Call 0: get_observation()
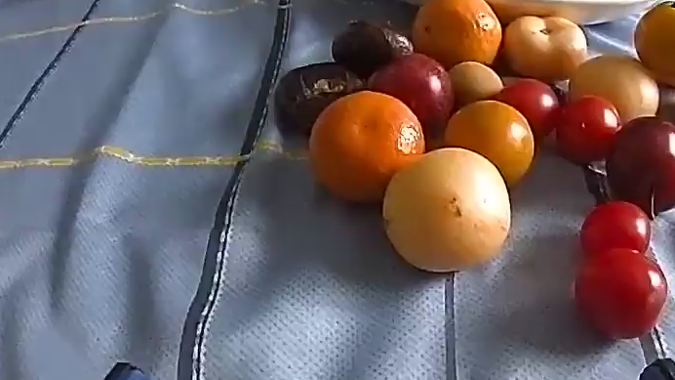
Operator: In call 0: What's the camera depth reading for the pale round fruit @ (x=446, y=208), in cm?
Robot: 20.3 centimetres
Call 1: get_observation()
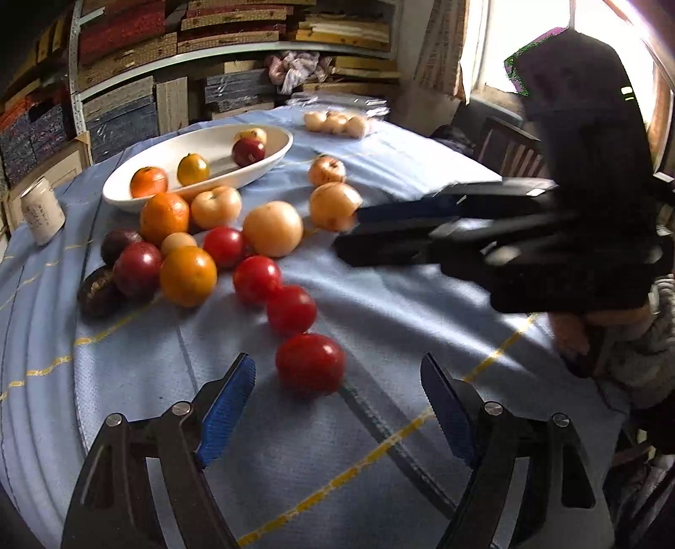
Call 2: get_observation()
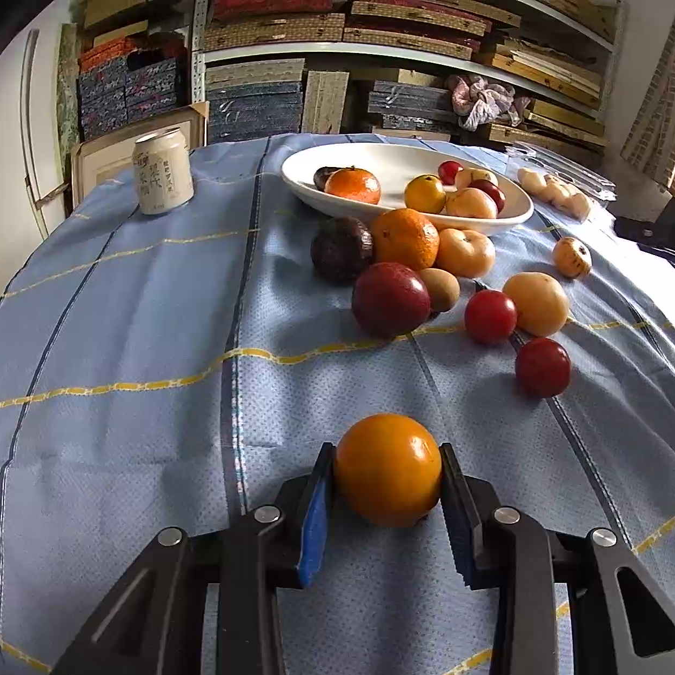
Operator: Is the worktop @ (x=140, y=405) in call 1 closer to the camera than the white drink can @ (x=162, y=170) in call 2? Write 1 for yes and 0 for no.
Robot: 1
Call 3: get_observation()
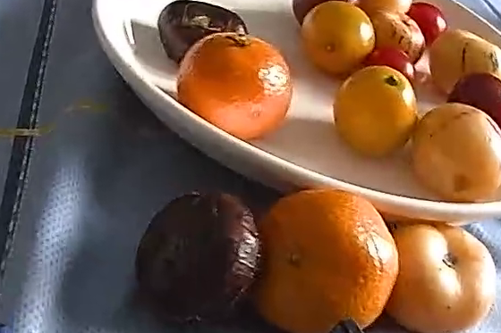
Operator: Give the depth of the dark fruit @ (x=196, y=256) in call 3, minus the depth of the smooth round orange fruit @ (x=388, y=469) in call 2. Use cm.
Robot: 5.7 centimetres
